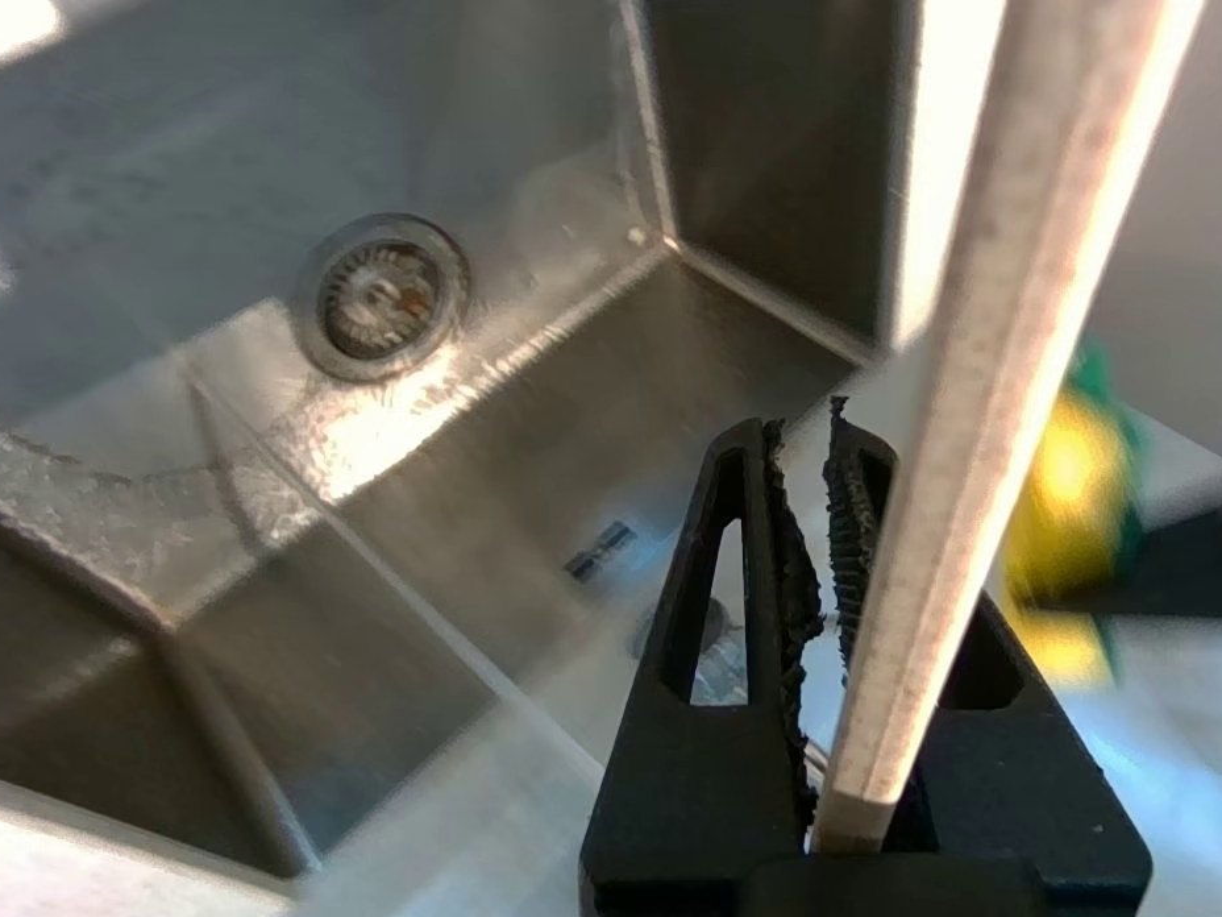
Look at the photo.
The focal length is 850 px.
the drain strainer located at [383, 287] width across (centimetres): 11.0
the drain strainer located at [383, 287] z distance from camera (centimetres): 53.7
